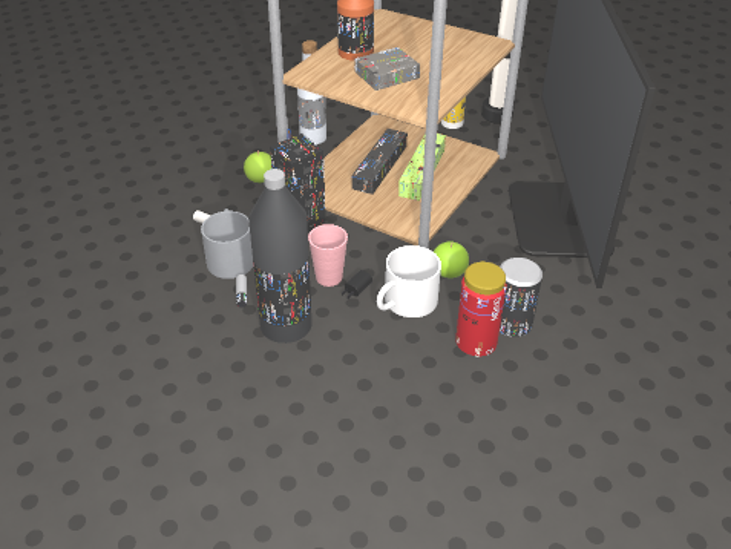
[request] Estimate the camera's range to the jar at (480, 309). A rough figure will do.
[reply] ~1.2 m.
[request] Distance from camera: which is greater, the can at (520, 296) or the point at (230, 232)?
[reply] The point at (230, 232).
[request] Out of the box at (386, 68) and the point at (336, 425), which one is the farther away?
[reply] The box at (386, 68).
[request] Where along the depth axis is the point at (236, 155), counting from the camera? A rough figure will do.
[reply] ~1.7 m.
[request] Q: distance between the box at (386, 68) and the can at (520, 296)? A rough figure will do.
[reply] ~0.5 m.
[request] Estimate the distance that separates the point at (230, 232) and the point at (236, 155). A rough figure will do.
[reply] ~0.3 m.
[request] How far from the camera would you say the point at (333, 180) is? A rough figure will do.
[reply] ~1.6 m.
